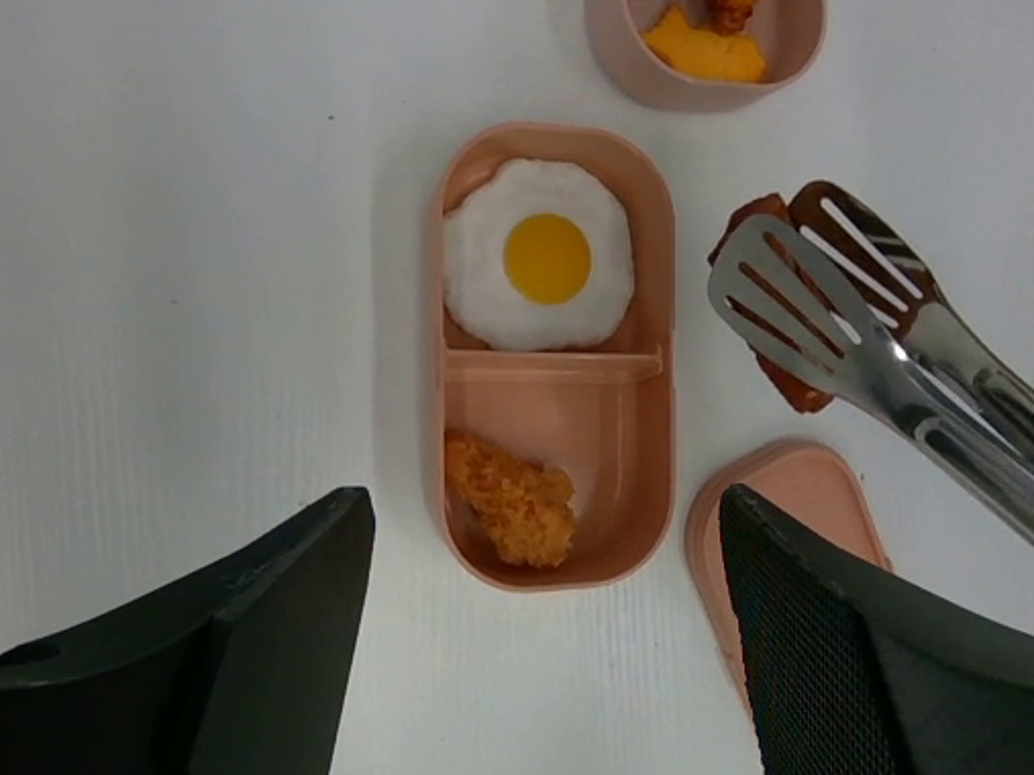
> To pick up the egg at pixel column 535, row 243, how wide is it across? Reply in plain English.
About 85 millimetres, judging by the image.
